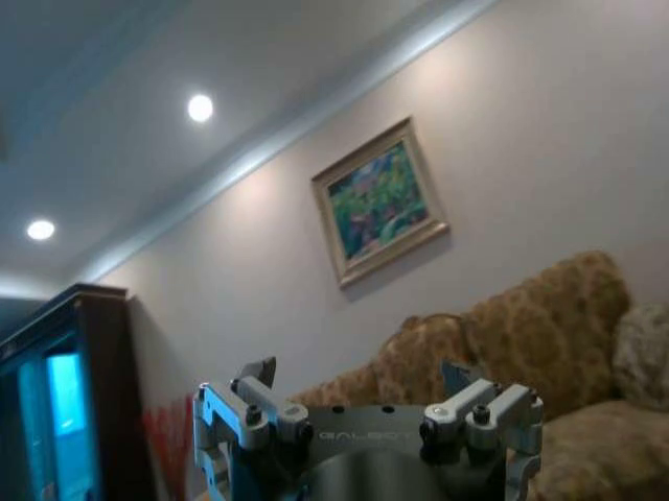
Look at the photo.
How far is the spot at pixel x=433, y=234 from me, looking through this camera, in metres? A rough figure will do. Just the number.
2.2
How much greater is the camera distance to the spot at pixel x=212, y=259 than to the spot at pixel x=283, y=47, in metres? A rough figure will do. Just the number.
0.5
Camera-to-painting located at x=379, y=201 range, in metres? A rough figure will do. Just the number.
2.3
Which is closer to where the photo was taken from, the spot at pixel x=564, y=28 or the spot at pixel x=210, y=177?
spot at pixel x=564, y=28
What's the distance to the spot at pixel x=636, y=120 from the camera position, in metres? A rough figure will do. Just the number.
1.9
